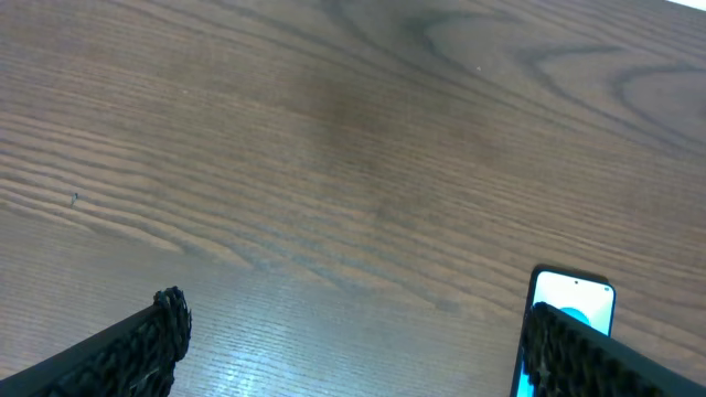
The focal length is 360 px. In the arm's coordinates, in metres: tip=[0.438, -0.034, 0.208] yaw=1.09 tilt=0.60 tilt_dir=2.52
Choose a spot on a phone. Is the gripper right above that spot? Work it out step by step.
Phone: at (577, 291)
Spot straight below the gripper: (328, 272)
Error right in the picture ≈ 0.222 m
Error up in the picture ≈ -0.016 m
Picture right, in the arm's axes = (cos(yaw), sin(yaw)) = (cos(1.09), sin(1.09)) = (0.462, 0.887)
Picture up, in the arm's axes = (-sin(yaw), cos(yaw)) = (-0.887, 0.462)
Move = error right × picture right + error up × picture up = 0.222 × (0.462, 0.887) + (-0.016) × (-0.887, 0.462) = (0.117, 0.190) m
New position = tip + move = (0.438, -0.034) + (0.117, 0.190) = (0.555, 0.156) m
Distance to move = √(0.117² + 0.190²) = 0.223 m
Lined up (within 0.02 m)? 0.223 ≥ 0.02, so no
